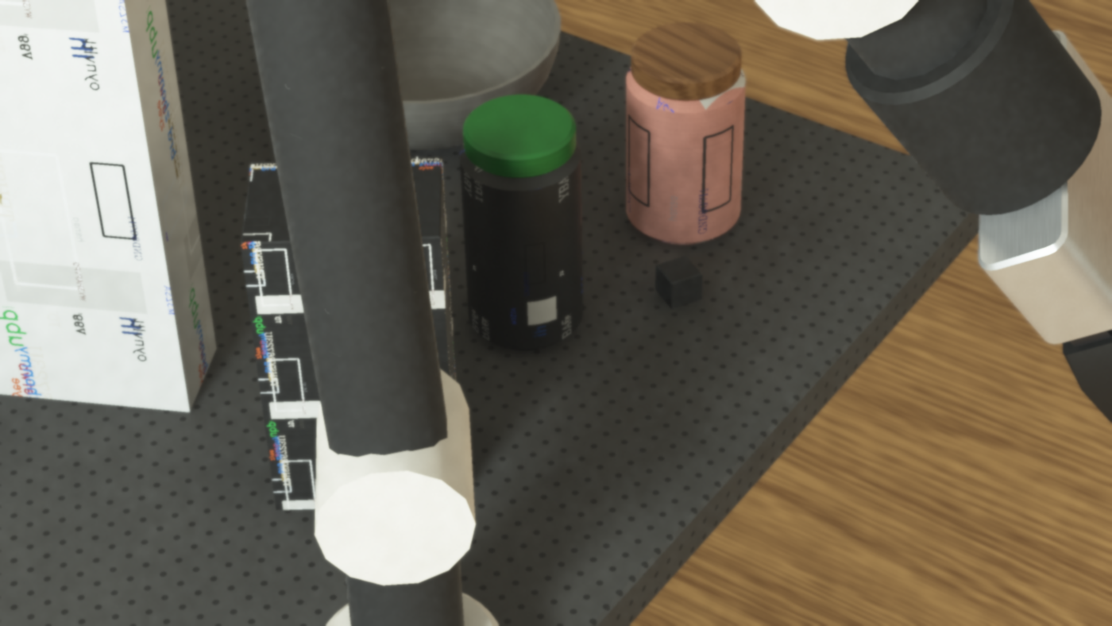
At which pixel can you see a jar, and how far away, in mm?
(685, 133), 1315 mm

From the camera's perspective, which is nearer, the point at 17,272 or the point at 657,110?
the point at 17,272

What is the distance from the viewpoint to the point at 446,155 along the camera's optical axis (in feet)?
4.75

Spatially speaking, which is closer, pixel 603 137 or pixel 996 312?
pixel 603 137

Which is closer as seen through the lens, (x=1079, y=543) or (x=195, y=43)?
(x=195, y=43)

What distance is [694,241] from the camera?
136.5 centimetres

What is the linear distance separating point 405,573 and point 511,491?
0.22 meters

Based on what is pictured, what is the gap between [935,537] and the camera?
8.119ft

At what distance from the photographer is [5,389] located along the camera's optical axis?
4.190ft

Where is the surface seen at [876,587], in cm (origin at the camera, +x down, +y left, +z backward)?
(28.7, -33.5, -242.0)

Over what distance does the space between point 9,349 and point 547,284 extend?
295 millimetres

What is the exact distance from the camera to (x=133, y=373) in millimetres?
1254

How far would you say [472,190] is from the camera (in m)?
1.24

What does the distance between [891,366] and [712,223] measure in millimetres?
1368

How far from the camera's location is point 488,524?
3.921 feet

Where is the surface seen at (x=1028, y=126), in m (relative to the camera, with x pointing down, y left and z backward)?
(-0.068, -0.173, -0.851)

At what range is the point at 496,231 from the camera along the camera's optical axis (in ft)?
4.08

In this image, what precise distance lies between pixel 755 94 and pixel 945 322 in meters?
0.52
